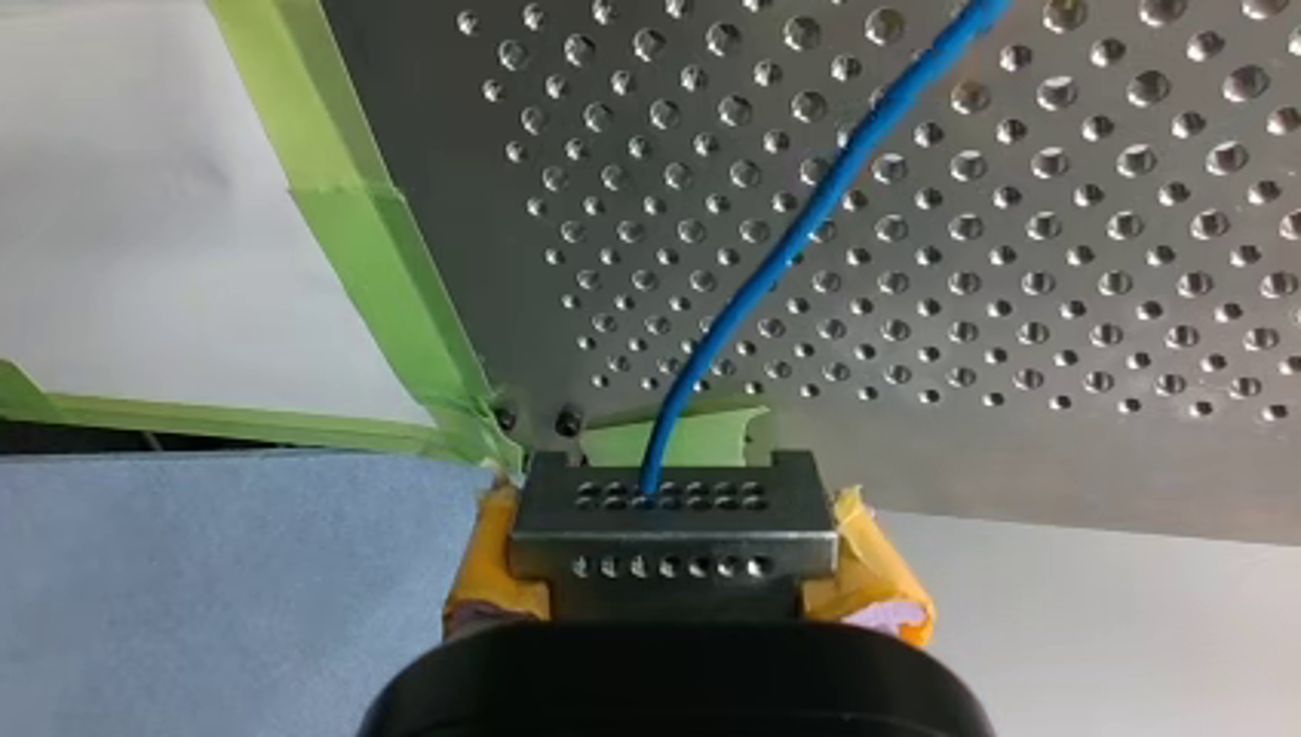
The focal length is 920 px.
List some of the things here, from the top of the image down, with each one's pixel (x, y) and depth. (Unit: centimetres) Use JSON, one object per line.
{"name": "green masking tape", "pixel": [286, 56], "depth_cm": 28.2}
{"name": "white paper sheet", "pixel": [154, 244], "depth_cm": 37.1}
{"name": "perforated metal plate", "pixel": [1066, 293], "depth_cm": 27.3}
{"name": "green masking tape", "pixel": [19, 397], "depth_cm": 50.6}
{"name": "green masking tape", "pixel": [293, 428], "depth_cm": 45.8}
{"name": "green masking tape", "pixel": [716, 437], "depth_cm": 36.0}
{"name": "blue fabric mat", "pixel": [142, 594], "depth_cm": 54.3}

